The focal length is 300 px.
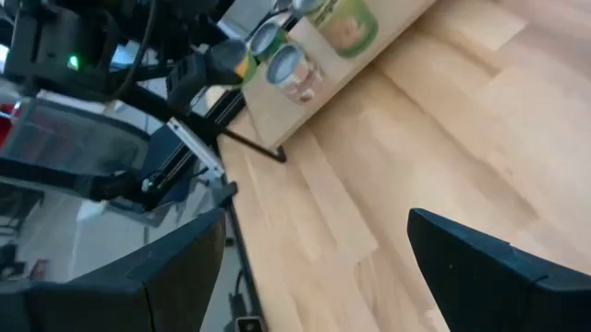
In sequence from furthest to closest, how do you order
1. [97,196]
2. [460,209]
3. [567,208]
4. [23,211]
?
1. [23,211]
2. [97,196]
3. [460,209]
4. [567,208]

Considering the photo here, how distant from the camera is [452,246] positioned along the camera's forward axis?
8.2 cm

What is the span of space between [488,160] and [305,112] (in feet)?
0.78

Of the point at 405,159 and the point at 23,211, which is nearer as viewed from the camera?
the point at 405,159

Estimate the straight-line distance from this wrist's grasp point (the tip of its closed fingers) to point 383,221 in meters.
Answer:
0.26

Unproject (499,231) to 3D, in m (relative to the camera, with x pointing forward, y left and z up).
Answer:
(0.272, -0.189, -0.057)

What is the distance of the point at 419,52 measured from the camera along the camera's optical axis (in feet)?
1.30

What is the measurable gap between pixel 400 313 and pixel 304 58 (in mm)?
325

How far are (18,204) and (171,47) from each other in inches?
232.60

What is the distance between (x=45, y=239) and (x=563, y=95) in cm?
593.5

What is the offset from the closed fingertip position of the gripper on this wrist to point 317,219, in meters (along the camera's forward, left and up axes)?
(0.303, -0.023, -0.051)

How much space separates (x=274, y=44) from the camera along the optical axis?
459mm

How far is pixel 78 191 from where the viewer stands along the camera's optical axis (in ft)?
2.07

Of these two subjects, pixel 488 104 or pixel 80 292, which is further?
pixel 488 104

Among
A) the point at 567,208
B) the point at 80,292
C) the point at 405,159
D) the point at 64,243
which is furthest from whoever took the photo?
the point at 64,243

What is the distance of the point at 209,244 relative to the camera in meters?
0.09

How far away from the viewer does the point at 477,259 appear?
0.07 metres

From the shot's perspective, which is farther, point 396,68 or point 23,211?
point 23,211

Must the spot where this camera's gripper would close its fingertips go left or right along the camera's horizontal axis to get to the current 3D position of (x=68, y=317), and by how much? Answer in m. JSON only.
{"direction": "left", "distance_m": 0.041}

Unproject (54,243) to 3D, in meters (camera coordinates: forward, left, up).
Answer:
(4.182, 3.357, -1.065)

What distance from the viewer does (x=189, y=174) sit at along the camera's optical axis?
71.8 centimetres

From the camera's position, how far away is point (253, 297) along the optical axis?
0.44 metres

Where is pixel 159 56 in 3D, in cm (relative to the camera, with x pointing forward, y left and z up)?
(34.3, 15.4, 12.9)

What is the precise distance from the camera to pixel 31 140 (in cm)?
137.1

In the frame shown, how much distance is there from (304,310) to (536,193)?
28.0cm

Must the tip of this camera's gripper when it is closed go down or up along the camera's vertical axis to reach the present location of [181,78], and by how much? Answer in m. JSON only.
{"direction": "up", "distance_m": 0.111}

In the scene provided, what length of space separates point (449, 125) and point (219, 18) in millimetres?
766
